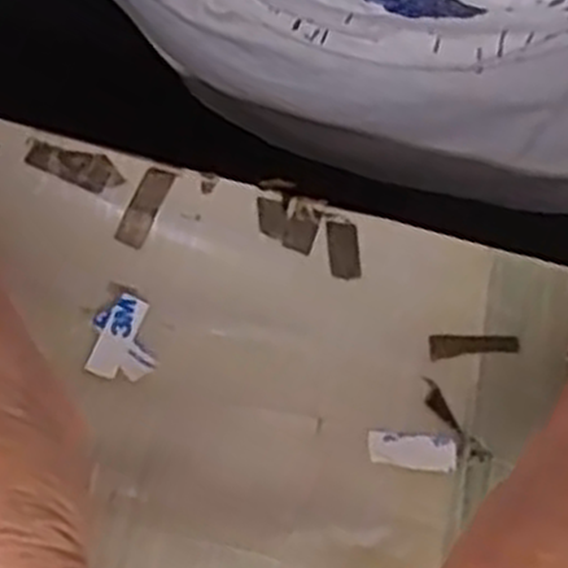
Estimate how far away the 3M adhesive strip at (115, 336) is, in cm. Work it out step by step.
Opposite edges: (127, 290), (127, 380)
Physical size ≈ 2.9 cm
Apparent size = 380 − 290 = 90 px
Focal length ≈ 1000 px
Depth = focal length × physical size ÷ apparent size = 1000 × 2.9 ÷ 90 = 32.2 cm
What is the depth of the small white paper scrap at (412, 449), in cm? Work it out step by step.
Opposite edges: (367, 449), (457, 455)
Physical size ≈ 2.8 cm
Apparent size = √((457 − 367)² + (455 − 449)²) = 90 px
Depth = focal length × physical size ÷ apparent size = 1000 × 2.8 ÷ 90 = 31.1 cm
